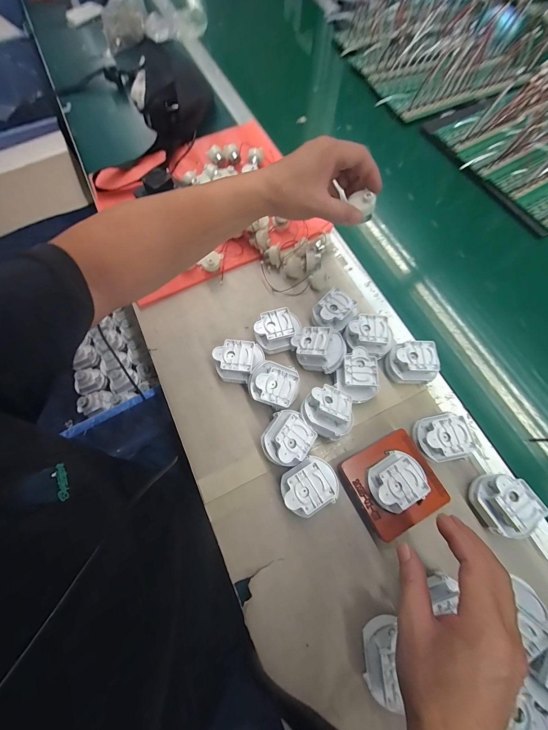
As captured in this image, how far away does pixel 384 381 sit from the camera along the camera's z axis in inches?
16.81

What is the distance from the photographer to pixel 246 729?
0.63 m

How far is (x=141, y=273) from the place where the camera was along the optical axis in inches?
13.02

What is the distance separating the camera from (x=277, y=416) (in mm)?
380

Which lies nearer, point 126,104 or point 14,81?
point 126,104

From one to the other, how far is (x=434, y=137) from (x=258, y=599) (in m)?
0.91

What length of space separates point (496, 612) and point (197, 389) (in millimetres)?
379

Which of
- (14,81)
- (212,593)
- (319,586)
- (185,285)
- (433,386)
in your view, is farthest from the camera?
(14,81)

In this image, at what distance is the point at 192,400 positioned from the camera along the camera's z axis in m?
0.43

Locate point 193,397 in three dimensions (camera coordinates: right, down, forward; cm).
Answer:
(-12.1, 4.9, 43.0)

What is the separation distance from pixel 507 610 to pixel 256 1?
1.90m

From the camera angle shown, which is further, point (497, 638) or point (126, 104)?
point (126, 104)

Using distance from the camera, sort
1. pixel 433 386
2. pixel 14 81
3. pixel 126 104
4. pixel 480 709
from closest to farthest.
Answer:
pixel 480 709
pixel 433 386
pixel 126 104
pixel 14 81

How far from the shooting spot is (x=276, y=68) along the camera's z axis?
1282 mm

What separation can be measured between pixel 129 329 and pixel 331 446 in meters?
0.59

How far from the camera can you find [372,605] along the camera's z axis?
13.19 inches

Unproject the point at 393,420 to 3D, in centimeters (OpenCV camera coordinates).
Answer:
(17.0, 8.0, 41.0)

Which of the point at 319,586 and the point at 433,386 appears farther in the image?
the point at 433,386

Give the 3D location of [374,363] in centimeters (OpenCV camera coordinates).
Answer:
(13.6, -0.2, 39.1)

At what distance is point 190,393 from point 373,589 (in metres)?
0.34

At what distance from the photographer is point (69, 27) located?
0.80 metres

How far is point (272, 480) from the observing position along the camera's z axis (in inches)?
15.00

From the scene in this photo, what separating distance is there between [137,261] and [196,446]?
0.25m
